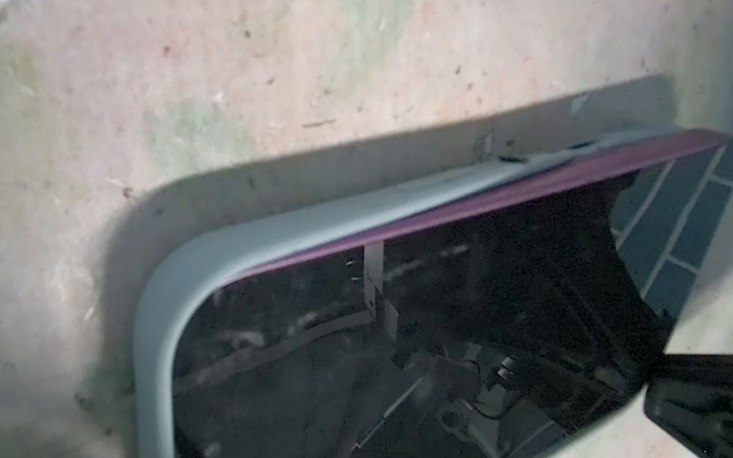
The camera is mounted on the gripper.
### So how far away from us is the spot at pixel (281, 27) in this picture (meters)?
Looks like 0.086 meters.

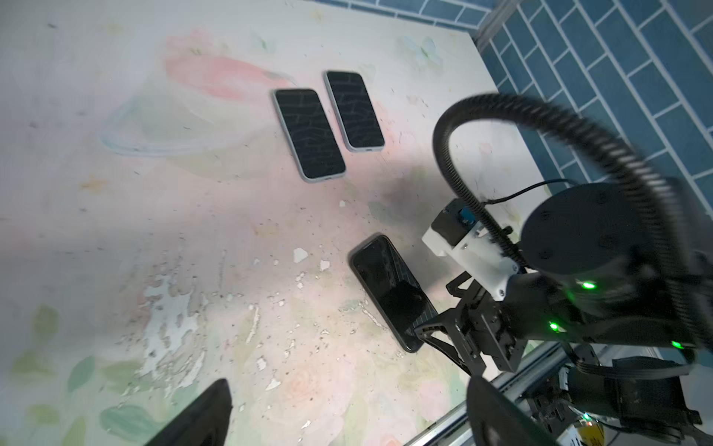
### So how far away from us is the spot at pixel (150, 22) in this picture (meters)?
Looks like 0.352 meters.

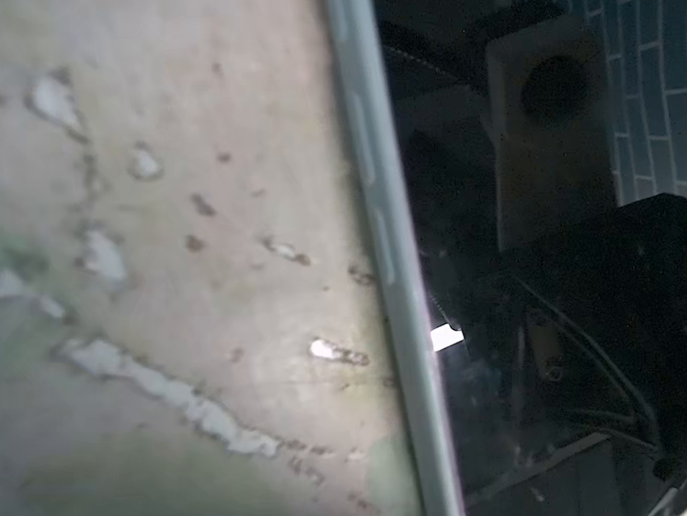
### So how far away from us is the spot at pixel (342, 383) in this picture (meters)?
Looks like 0.079 meters.

